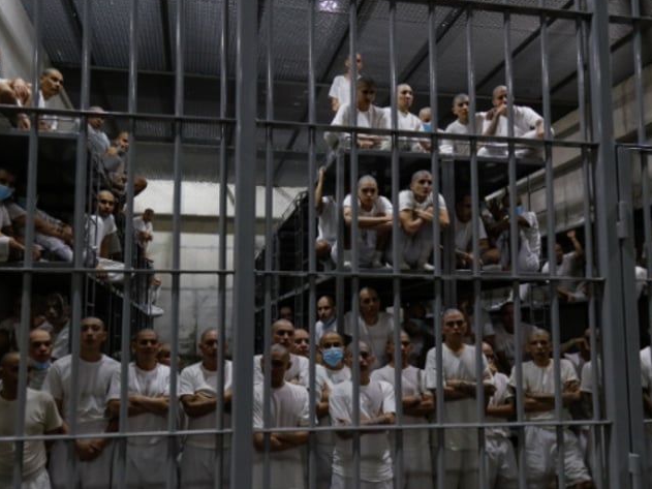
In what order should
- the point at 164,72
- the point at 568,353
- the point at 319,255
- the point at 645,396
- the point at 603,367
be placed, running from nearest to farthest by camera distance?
1. the point at 603,367
2. the point at 645,396
3. the point at 319,255
4. the point at 568,353
5. the point at 164,72

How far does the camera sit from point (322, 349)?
499 cm

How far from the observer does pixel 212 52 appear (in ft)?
31.3

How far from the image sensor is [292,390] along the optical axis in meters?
4.72

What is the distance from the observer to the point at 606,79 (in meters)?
3.14

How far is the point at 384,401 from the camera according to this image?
4698mm

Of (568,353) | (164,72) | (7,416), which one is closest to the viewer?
(7,416)

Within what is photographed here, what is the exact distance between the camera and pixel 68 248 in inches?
227

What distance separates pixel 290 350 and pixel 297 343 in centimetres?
42

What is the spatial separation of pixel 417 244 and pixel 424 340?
1.15 metres

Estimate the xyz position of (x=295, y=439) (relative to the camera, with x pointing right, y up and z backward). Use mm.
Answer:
(-218, -1376, -4484)

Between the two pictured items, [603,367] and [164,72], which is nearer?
[603,367]

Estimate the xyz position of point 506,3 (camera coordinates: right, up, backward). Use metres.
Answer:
(0.85, 1.13, -3.07)

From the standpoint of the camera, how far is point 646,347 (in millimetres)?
5748

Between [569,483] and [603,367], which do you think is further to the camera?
[569,483]

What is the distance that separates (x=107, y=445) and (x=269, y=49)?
3.16 metres

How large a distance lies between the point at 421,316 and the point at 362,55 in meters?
4.40

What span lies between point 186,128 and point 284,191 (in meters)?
3.79

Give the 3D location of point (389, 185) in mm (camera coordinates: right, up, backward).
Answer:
(705, 657, -7242)

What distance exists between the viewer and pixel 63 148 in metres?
6.05

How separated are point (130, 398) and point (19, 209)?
2.24m

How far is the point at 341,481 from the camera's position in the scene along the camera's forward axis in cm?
470

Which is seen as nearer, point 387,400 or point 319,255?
point 387,400
